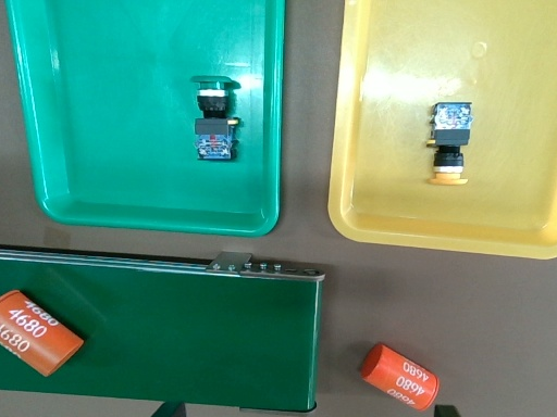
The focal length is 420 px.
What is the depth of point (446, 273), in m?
0.476
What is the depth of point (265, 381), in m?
0.445
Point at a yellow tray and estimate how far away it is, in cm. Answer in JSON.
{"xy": [539, 65], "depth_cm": 40.9}
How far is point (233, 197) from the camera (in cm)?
45.3
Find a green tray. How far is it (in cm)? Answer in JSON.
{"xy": [108, 65], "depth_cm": 41.7}
